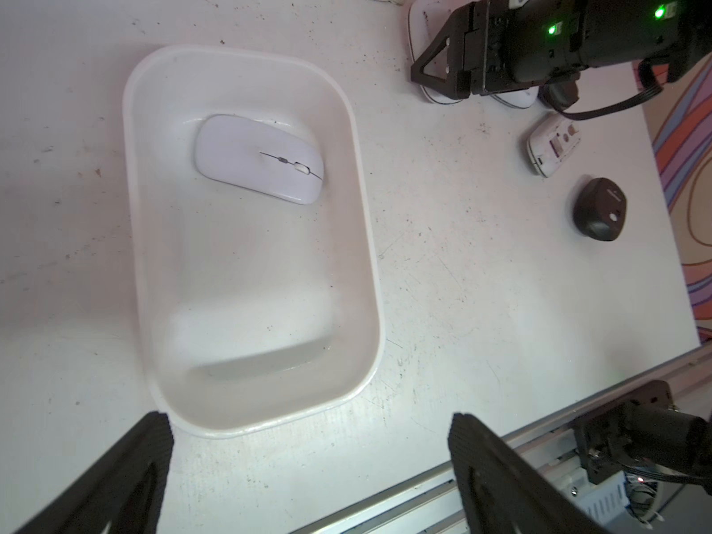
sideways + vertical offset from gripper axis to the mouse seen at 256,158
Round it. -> left: 5 cm, up: 5 cm
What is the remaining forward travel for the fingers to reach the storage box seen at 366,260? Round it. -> about 15 cm
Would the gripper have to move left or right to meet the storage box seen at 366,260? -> right
